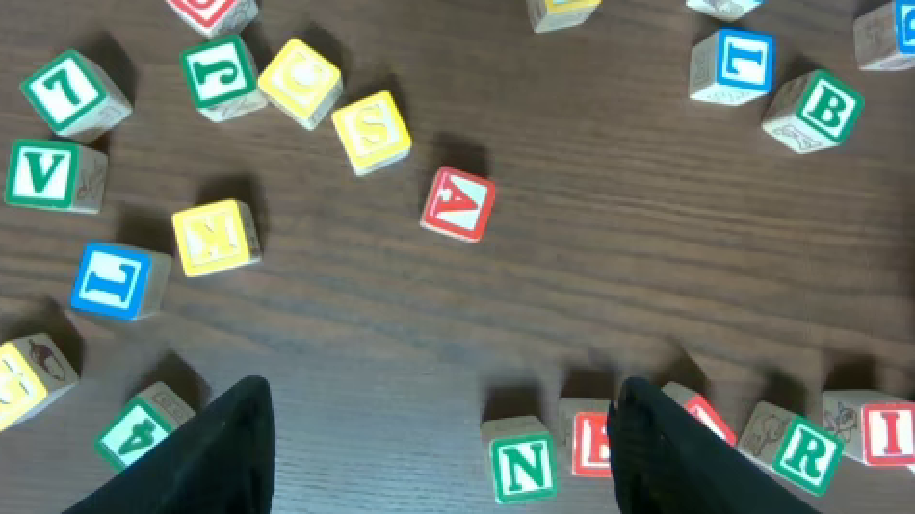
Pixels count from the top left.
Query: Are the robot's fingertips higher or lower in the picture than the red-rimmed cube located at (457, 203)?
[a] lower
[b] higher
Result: [a]
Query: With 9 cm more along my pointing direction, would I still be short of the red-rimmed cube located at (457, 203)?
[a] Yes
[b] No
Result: [a]
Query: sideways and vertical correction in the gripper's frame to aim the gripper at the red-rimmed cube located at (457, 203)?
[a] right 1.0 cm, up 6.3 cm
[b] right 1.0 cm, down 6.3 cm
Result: [b]
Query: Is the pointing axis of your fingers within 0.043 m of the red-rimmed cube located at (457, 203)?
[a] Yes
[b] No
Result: [b]
